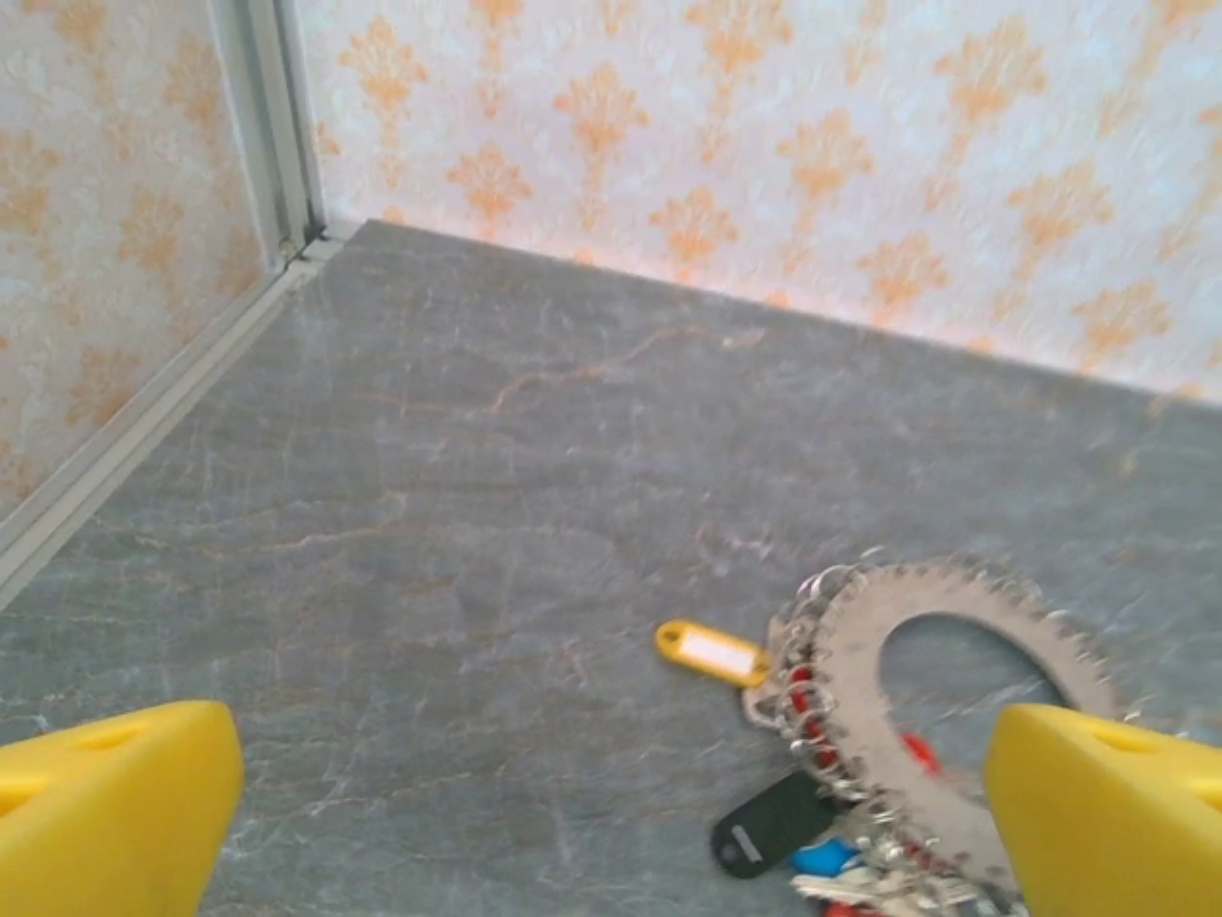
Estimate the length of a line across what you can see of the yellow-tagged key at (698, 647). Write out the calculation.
Real size: about 4.9 cm
Edges: (657, 631), (767, 673)
Apparent size = sqrt((767 - 657)^2 + (673 - 631)^2) = 118 px
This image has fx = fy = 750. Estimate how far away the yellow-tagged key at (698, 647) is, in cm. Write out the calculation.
Distance = focal length * real size / apparent size = 750 * 4.9 / 118 = 31.1 cm
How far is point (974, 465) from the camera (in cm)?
42.2
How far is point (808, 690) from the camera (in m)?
0.305
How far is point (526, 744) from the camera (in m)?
0.281
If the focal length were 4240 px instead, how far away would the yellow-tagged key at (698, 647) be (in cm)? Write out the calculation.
Distance = focal length * real size / apparent size = 4240 * 4.9 / 118 = 176.1 cm
